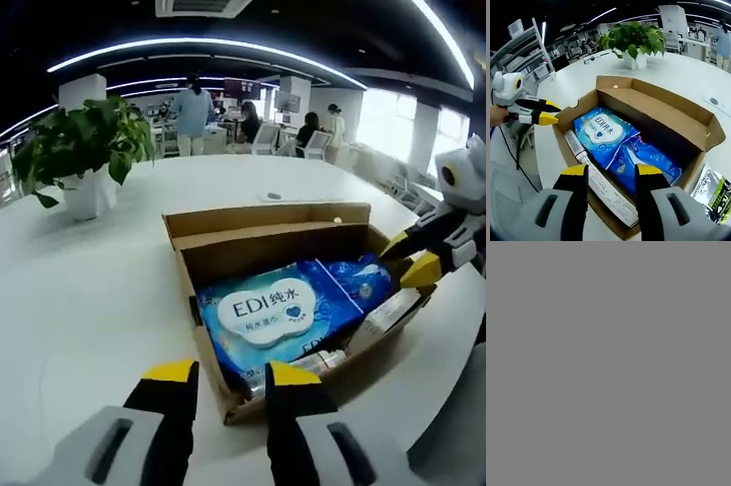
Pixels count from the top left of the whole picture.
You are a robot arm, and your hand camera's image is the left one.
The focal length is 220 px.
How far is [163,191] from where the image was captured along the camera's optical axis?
0.57 meters

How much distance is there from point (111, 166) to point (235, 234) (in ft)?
0.88

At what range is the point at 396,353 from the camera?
0.20 m

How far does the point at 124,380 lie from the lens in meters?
0.16

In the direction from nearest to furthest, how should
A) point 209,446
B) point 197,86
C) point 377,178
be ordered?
point 209,446
point 197,86
point 377,178

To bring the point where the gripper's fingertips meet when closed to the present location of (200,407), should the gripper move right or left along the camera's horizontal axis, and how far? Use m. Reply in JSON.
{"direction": "left", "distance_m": 0.029}

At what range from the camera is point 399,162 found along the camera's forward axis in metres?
3.32

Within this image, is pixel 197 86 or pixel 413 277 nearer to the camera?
pixel 413 277

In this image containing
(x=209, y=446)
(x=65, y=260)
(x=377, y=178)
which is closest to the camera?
(x=209, y=446)

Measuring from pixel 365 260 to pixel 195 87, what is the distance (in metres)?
2.65

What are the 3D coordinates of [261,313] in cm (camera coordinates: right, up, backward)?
(2.0, -7.1, -20.9)

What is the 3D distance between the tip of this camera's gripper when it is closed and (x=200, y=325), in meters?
0.03

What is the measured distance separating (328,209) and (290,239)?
7.66 inches

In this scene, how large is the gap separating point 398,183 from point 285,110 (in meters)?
2.54

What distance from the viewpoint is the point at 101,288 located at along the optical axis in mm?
258

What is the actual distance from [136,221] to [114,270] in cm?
15.7

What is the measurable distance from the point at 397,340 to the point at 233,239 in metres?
0.27

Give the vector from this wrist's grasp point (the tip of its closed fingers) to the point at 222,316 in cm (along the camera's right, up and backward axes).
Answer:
(-1.3, -1.2, -8.9)

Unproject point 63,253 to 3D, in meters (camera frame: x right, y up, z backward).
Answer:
(-0.351, -0.011, -0.312)

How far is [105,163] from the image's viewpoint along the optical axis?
373 millimetres

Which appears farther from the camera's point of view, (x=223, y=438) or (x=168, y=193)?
(x=168, y=193)

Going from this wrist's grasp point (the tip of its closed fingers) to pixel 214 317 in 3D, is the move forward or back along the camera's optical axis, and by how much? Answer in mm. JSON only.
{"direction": "forward", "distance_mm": 90}

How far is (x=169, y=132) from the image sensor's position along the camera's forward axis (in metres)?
2.49

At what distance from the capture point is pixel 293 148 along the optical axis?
9.637ft

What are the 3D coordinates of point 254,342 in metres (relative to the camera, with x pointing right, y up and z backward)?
(0.012, -0.091, -0.183)

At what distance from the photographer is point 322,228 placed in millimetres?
266

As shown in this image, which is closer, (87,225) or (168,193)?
(87,225)
